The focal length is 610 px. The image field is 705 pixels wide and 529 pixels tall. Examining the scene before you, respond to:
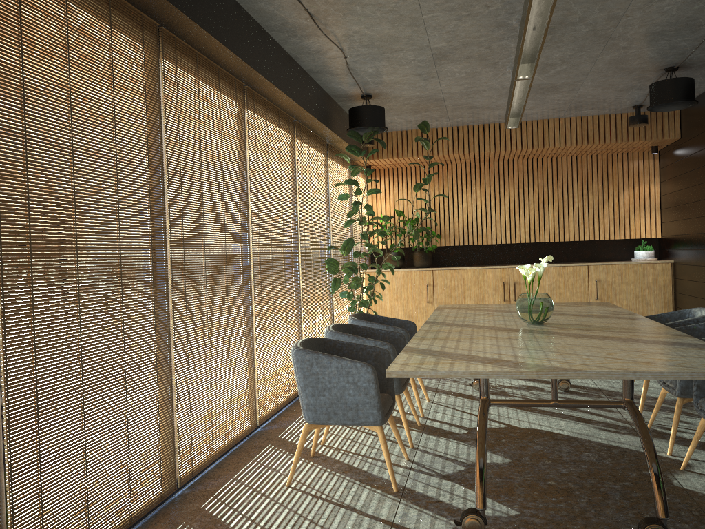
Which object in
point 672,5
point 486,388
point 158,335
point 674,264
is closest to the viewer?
point 486,388

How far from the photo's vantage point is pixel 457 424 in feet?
17.7

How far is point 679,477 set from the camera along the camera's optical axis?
13.1ft

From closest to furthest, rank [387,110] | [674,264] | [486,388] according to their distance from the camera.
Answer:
[486,388]
[387,110]
[674,264]

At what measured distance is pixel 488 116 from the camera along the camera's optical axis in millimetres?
8972

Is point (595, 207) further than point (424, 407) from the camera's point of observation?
Yes

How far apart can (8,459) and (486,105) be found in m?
7.17

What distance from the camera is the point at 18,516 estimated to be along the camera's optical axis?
8.73 feet

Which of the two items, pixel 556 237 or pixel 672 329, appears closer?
pixel 672 329

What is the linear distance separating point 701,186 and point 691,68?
192cm

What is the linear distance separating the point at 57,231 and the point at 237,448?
2.65 metres

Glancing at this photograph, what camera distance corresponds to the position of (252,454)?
15.7 ft

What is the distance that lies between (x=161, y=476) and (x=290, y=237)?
3.46 metres

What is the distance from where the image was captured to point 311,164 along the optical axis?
24.5 ft

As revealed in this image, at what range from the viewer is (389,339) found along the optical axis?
543cm

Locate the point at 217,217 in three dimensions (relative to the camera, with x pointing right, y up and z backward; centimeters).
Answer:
(-105, 37, -475)

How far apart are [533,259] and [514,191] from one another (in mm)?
1235

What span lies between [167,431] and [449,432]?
94.0 inches

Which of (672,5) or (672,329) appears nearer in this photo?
(672,329)

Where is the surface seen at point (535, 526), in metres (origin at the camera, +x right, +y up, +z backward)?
(1.01, -1.44, -3.37)

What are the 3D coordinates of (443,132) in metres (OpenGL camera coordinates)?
(1.44, 2.08, -9.61)

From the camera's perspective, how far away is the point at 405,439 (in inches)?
198

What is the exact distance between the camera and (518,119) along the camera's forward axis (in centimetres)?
638
